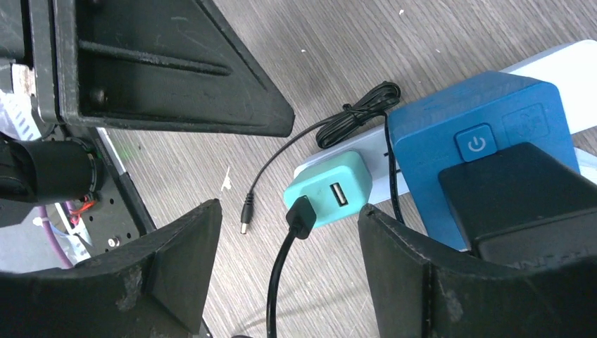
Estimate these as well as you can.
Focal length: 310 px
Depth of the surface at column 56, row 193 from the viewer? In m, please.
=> 0.278
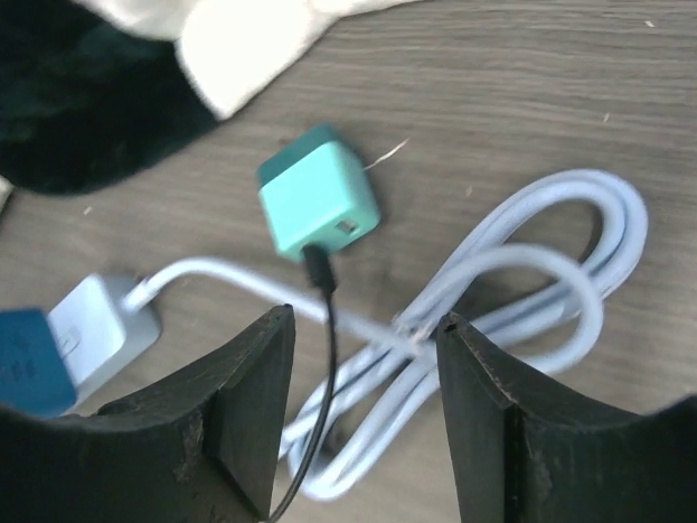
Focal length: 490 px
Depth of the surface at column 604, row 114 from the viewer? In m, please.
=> 0.178
